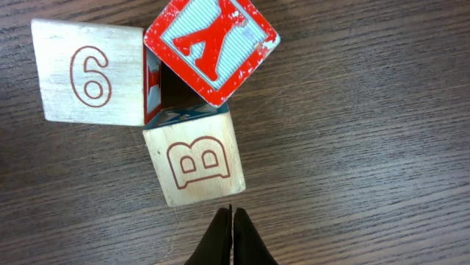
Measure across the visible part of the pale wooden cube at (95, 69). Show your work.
Real size ≈ 2.9 cm
Endpoints: (92, 123), (98, 24)
Apparent size = sqrt((98 - 92)^2 + (123 - 24)^2) = 99 px
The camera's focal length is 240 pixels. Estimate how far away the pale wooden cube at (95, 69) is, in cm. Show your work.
Depth = focal length * real size / apparent size = 240 * 2.9 / 99 = 7.0 cm
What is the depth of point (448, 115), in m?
0.118
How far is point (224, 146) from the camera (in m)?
0.080
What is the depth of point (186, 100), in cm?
10.4
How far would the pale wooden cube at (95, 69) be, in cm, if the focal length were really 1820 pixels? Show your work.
Depth = focal length * real size / apparent size = 1820 * 2.9 / 99 = 53.3 cm
